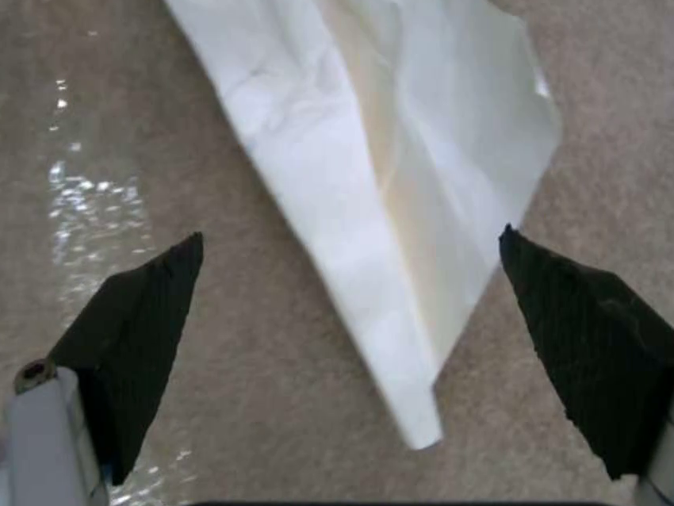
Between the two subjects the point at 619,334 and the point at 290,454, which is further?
the point at 290,454

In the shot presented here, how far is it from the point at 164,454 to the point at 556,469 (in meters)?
0.178

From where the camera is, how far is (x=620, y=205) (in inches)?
9.72

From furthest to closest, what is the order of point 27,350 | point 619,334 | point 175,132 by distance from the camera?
point 175,132
point 27,350
point 619,334

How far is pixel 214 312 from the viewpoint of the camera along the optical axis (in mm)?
166

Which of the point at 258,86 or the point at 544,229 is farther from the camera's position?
the point at 544,229

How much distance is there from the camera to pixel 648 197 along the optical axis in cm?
25.5

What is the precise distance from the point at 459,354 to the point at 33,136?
212mm

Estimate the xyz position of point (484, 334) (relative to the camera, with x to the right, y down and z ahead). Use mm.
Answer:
(74, 31, 197)

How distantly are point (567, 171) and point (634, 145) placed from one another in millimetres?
65

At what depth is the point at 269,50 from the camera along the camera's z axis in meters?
0.173

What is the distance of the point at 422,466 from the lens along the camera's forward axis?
0.560 ft

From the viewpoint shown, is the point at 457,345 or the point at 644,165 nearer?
the point at 457,345

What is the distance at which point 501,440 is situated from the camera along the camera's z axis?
7.25 inches

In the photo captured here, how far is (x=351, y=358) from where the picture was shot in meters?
0.176

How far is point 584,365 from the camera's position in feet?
0.300

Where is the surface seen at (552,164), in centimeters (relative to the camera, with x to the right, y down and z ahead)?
(13.3, -4.1, 24.1)

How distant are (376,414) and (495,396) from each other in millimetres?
62

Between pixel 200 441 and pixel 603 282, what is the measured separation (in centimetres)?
14.1

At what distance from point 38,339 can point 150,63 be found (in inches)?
4.31

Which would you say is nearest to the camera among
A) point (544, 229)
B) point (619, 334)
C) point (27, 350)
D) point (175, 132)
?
point (619, 334)

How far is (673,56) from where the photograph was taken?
1.002 ft

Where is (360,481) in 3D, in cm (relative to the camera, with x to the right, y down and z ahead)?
(1.0, 7.2, 16.3)
